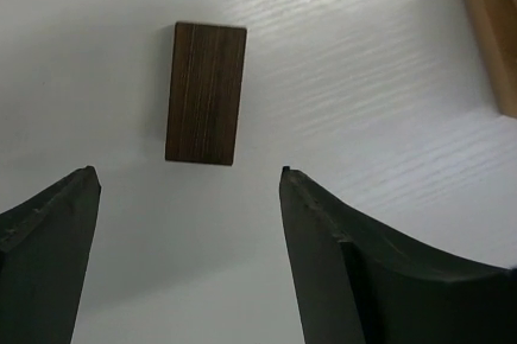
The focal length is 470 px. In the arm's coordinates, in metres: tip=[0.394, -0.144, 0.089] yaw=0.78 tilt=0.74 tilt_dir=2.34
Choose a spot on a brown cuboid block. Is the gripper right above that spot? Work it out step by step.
Brown cuboid block: at (209, 51)
Spot straight below the gripper: (190, 147)
Offset right in the image ≈ 0.008 m
Offset up in the image ≈ 0.041 m
Image right, in the arm's axes = (cos(yaw), sin(yaw)) = (cos(0.78), sin(0.78)) = (0.711, 0.703)
Image up, in the arm's axes = (-sin(yaw), cos(yaw)) = (-0.703, 0.711)
Move = offset right × image right + offset up × image up = 0.008 × (0.711, 0.703) + 0.041 × (-0.703, 0.711) = (-0.023, 0.035) m
Goal = tip + move = (0.394, -0.144) + (-0.023, 0.035) = (0.371, -0.109) m
Length of the move = √((-0.023)² + 0.035²) = 0.042 m
Lined up (within 0.02 m)? 0.042 ≥ 0.02, so no
